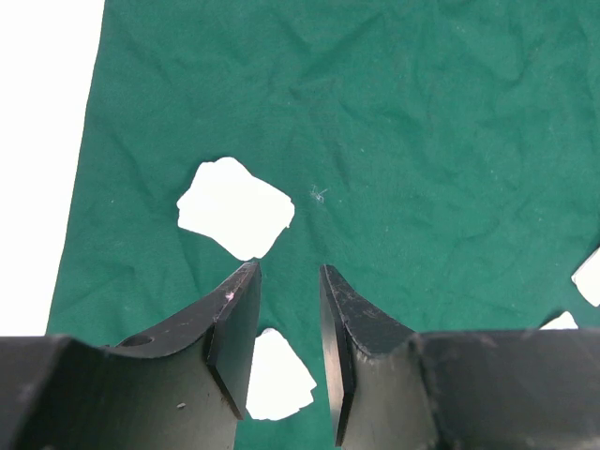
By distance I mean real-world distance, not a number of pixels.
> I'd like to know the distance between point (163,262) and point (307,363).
About 14.5 cm.
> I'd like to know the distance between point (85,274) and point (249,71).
About 17.3 cm.
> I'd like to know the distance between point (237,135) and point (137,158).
About 6.6 cm.
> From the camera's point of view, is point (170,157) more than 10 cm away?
Yep.
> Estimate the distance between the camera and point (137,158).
About 23.3 cm.
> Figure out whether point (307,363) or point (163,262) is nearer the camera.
Point (163,262).
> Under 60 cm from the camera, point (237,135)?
Yep.
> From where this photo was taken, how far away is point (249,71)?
About 23.6 cm.
